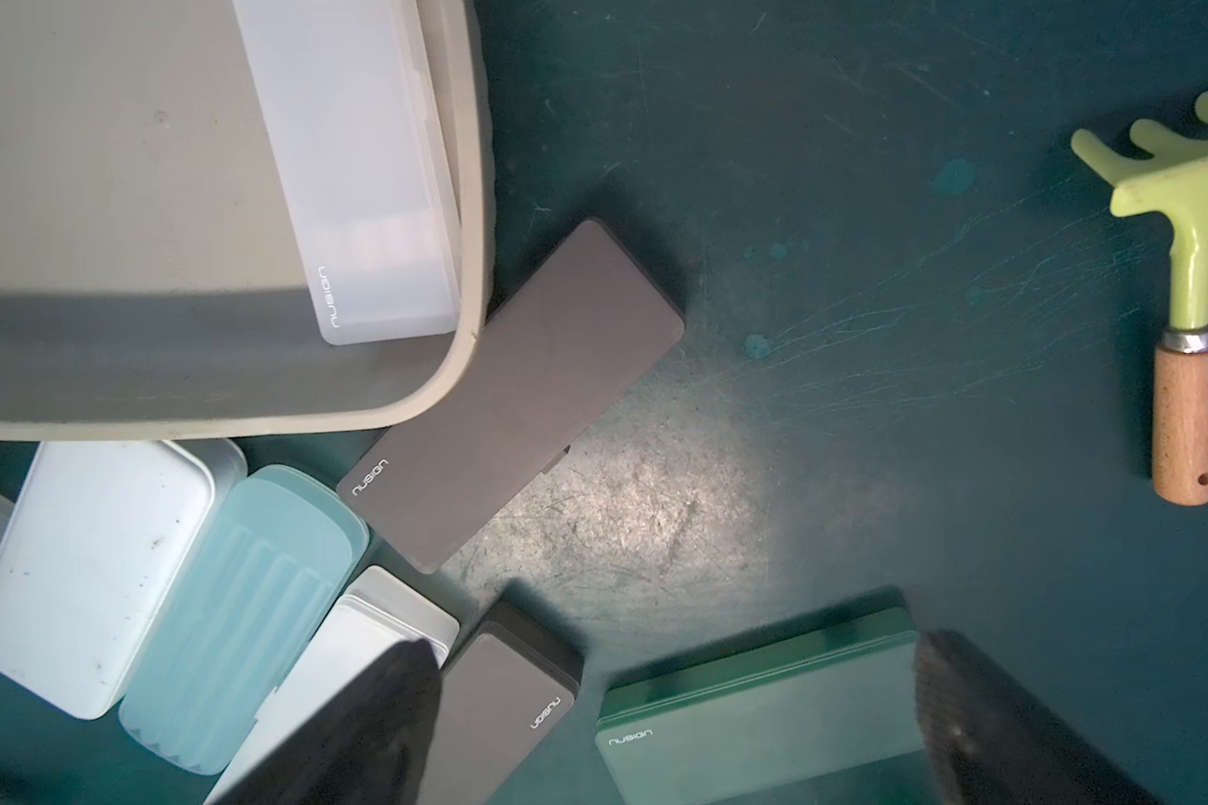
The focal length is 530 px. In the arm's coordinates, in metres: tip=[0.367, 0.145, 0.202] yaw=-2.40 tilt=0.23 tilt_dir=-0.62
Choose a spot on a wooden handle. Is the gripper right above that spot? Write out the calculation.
Wooden handle: pixel (1187, 423)
Going straight down, the gripper lands at: (686, 393)
Error right in the image ≈ 0.240 m
Error up in the image ≈ -0.006 m
Image right, in the arm's axes = (cos(yaw), sin(yaw)) = (cos(-2.40), sin(-2.40)) = (-0.737, -0.675)
Image up, in the arm's axes = (-sin(yaw), cos(yaw)) = (0.675, -0.737)
Move = error right × image right + error up × image up = 0.240 × (-0.737, -0.675) + (-0.006) × (0.675, -0.737) = (-0.181, -0.158) m
Goal = tip + move = (0.367, 0.145) + (-0.181, -0.158) = (0.186, -0.013) m
Length of the move = √((-0.181)² + (-0.158)²) = 0.240 m
Lined up (within 0.02 m)? 0.240 ≥ 0.02, so no
